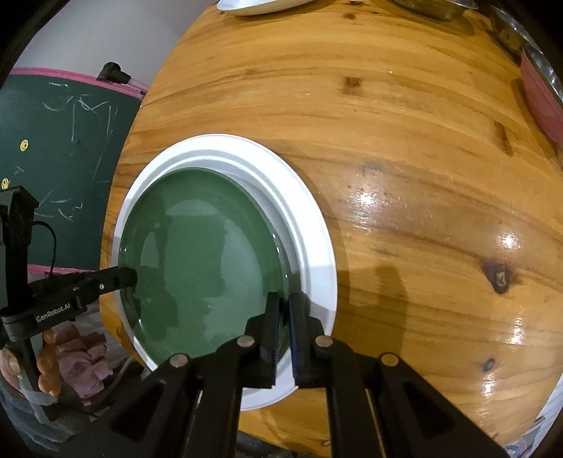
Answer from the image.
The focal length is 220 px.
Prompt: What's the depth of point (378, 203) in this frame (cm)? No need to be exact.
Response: 12 cm

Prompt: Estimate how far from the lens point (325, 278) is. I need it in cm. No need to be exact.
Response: 11 cm

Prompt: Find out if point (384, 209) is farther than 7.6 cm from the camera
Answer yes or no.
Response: yes

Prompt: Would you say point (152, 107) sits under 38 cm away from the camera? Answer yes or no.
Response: yes

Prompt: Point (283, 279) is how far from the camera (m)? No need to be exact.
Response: 0.12 m

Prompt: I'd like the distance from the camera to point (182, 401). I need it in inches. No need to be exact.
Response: 2 in

